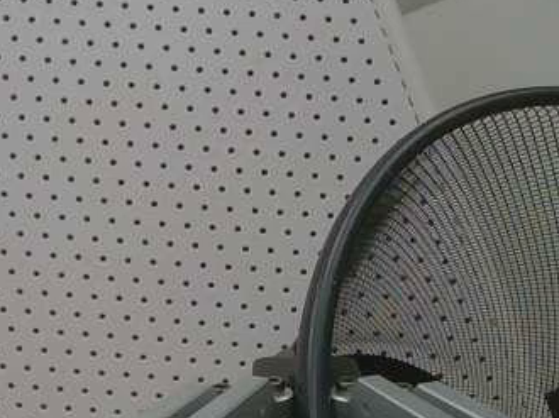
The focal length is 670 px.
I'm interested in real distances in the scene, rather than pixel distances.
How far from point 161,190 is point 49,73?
0.378 feet

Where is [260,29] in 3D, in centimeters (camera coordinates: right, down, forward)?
(-1.4, -12.8, 47.7)

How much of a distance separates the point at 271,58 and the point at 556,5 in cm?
71.3

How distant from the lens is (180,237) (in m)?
0.48

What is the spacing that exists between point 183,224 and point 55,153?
10.6 centimetres

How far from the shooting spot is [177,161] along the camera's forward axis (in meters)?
0.48

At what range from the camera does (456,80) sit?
3.331 feet

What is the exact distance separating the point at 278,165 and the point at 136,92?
114 mm

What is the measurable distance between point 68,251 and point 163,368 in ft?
0.36

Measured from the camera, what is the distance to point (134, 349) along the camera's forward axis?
0.49 m

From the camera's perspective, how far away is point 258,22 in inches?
18.78

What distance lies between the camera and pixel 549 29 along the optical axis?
101.7cm

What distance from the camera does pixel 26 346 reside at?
485 mm

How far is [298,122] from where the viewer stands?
482 mm

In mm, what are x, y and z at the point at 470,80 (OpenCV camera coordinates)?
(288, -195, 1016)

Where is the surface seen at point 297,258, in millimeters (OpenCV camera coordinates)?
(13, 36, 487)

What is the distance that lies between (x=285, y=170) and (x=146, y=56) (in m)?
0.13

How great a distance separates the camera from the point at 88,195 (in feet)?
1.57
